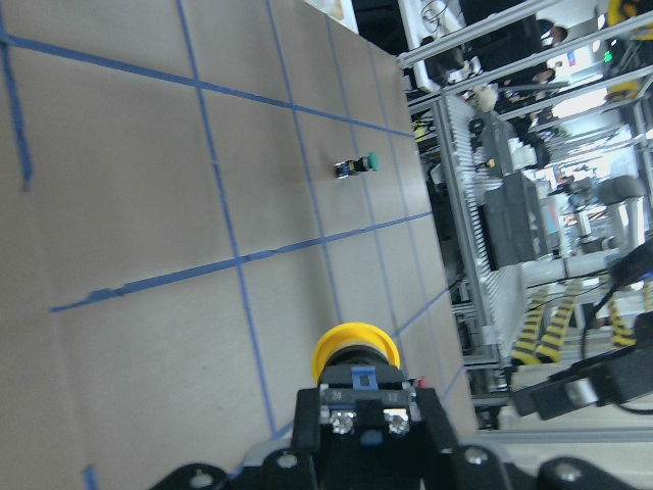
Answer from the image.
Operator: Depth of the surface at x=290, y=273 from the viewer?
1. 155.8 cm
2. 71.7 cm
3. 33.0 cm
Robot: 2
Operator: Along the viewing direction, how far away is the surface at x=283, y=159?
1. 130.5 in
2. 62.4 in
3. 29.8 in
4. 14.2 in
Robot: 3
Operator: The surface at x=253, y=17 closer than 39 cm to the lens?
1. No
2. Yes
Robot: 1
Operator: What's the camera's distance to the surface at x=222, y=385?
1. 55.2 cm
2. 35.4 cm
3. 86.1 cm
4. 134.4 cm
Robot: 1
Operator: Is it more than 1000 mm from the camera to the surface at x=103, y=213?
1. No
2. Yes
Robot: 1
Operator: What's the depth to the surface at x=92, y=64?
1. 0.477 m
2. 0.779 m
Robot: 1
